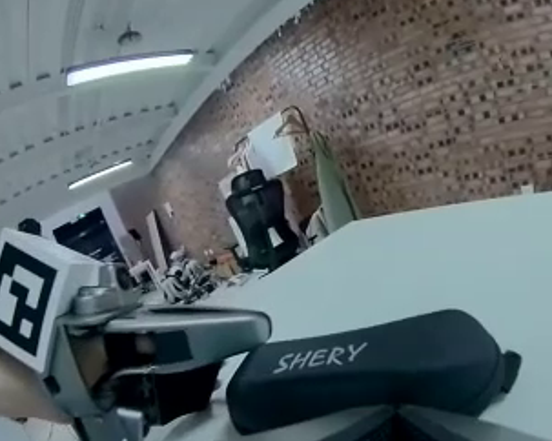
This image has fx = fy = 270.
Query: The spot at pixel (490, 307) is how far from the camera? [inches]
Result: 6.8in
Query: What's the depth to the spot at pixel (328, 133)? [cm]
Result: 258.5cm
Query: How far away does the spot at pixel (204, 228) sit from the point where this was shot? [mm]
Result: 5409mm
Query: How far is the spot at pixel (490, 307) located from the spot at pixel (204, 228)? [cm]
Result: 544.2cm
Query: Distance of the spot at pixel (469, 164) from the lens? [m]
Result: 1.676m
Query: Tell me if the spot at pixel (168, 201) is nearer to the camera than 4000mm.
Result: no
